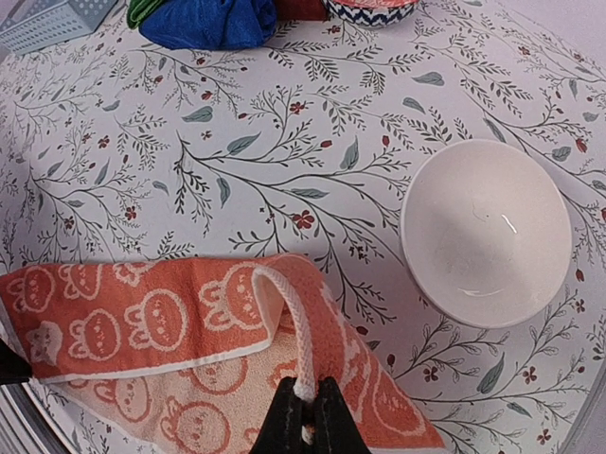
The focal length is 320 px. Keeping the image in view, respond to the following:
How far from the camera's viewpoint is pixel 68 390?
22.9 centimetres

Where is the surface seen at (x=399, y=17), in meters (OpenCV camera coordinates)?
(0.089, -0.195, 0.251)

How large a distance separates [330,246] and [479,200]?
0.380 feet

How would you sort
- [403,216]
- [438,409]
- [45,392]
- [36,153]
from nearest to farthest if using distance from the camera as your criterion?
1. [403,216]
2. [438,409]
3. [45,392]
4. [36,153]

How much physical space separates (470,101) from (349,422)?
0.953ft

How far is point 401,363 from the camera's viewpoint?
21.0cm

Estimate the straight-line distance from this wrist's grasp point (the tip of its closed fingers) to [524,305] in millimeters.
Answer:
143

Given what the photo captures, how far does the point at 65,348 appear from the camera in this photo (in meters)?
0.24

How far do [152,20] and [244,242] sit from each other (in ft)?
0.86

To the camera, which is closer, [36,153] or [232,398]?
[232,398]

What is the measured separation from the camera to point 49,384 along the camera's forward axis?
0.767 ft

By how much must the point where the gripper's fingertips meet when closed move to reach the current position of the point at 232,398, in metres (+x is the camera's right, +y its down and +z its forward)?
(-0.056, 0.079, 0.123)

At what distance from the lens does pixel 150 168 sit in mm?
281

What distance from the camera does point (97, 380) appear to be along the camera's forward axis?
22.6 cm

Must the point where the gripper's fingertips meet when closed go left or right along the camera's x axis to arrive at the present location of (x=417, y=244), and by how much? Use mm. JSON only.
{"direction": "right", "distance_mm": 62}

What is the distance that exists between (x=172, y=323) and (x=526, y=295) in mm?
251

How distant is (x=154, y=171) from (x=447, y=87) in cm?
28.8

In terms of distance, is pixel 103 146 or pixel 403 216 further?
pixel 103 146

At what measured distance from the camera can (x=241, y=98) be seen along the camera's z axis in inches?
11.37

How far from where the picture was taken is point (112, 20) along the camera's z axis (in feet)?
1.24

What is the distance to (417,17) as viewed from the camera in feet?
0.97

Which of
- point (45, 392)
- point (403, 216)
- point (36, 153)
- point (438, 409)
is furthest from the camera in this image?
point (36, 153)

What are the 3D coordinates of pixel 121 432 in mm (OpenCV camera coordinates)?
(-164, 187, 216)

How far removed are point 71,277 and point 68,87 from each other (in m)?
0.29

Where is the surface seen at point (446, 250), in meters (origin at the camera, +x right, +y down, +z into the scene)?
(0.102, 0.018, 0.217)

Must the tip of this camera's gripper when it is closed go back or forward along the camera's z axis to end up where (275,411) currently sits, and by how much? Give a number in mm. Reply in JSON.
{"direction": "back", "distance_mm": 22}

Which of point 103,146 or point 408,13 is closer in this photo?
point 408,13
